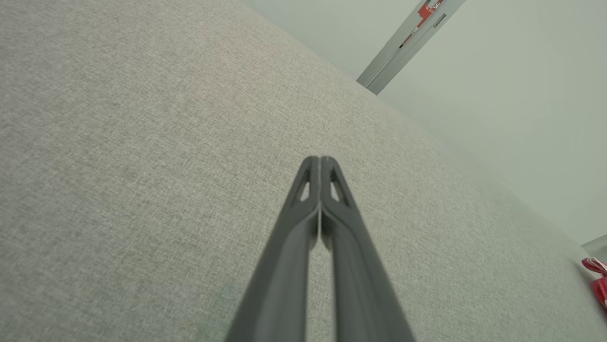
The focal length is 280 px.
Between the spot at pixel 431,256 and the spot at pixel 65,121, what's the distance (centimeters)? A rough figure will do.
29 cm

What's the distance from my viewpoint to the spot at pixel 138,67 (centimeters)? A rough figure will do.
21 cm

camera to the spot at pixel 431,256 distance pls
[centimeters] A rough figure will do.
26 cm

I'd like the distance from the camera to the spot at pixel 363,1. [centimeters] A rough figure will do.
61 cm

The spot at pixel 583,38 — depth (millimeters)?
561 mm

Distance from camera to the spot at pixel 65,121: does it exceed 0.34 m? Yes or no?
no

